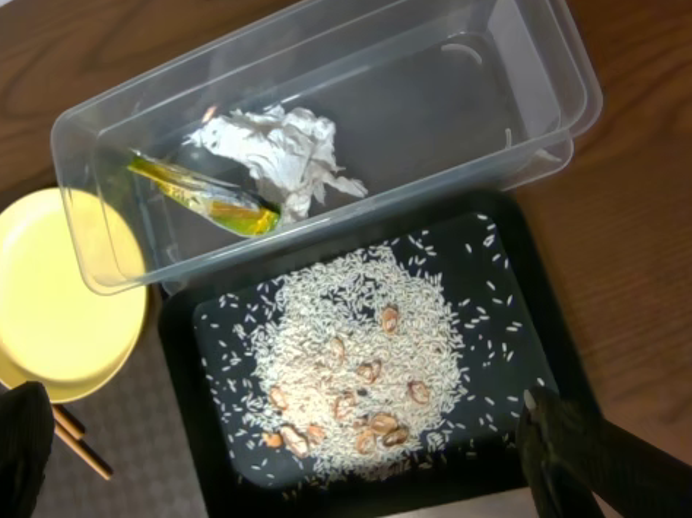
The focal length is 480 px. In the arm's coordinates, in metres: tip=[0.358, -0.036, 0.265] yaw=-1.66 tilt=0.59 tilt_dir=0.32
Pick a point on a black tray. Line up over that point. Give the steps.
Black tray: at (453, 223)
Where the gripper would land: (374, 337)
Offset right in the picture ≈ 0.058 m
Offset up in the picture ≈ 0.082 m
Picture right, in the arm's axes = (cos(yaw), sin(yaw)) = (cos(-1.66), sin(-1.66)) = (-0.089, -0.996)
Picture up, in the arm's axes = (-sin(yaw), cos(yaw)) = (0.996, -0.089)
Move = offset right × picture right + offset up × picture up = 0.058 × (-0.089, -0.996) + 0.082 × (0.996, -0.089) = (0.077, -0.065) m
Target = tip + move = (0.358, -0.036) + (0.077, -0.065) = (0.435, -0.101) m
Distance to move = √(0.077² + (-0.065)²) = 0.101 m
Lined up already (within 0.02 m)? 0.101 ≥ 0.02, so no
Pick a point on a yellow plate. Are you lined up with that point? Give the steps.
Yellow plate: at (54, 330)
Where the gripper would land: (374, 337)
Offset right in the picture ≈ -0.285 m
Offset up in the picture ≈ 0.000 m
Picture right, in the arm's axes = (cos(yaw), sin(yaw)) = (cos(-1.66), sin(-1.66)) = (-0.089, -0.996)
Picture up, in the arm's axes = (-sin(yaw), cos(yaw)) = (0.996, -0.089)
Move = offset right × picture right + offset up × picture up = -0.285 × (-0.089, -0.996) + 0.000 × (0.996, -0.089) = (0.025, 0.284) m
Target = tip + move = (0.358, -0.036) + (0.025, 0.284) = (0.383, 0.248) m
Distance to move = √(0.025² + 0.284²) = 0.285 m
Lined up (within 0.02 m)? 0.285 ≥ 0.02, so no
